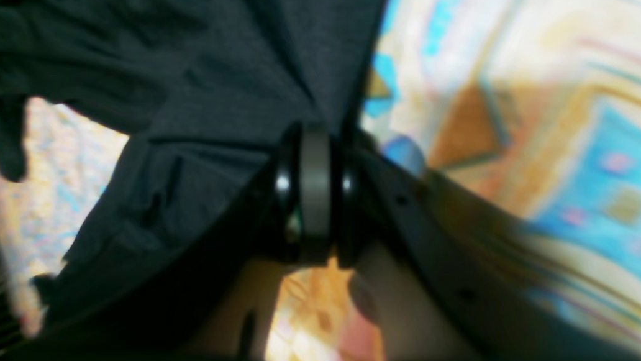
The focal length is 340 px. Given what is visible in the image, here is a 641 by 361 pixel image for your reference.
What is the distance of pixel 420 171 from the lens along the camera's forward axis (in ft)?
0.324

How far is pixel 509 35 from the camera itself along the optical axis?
0.255 feet

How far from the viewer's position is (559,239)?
0.261 ft

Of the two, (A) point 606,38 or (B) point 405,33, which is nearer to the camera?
(A) point 606,38

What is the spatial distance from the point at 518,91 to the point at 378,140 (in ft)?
0.126

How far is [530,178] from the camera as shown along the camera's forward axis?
0.081 metres

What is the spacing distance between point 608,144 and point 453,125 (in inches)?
1.30

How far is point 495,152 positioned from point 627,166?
0.025 meters

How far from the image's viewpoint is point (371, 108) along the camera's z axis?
0.329ft

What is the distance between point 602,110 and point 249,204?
0.080 m

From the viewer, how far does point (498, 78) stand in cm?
8.1

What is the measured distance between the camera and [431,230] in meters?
0.069

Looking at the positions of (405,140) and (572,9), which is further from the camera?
(405,140)

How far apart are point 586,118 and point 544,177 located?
0.015 m

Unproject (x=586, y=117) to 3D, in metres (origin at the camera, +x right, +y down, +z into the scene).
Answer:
(0.057, -0.014, 0.072)

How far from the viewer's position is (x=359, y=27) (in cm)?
9.5

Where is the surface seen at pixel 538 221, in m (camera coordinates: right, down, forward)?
(0.052, 0.010, 0.082)

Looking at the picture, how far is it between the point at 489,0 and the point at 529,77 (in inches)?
0.82

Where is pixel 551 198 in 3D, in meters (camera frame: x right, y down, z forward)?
(0.054, 0.004, 0.079)

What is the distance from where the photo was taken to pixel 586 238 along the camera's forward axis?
0.076m
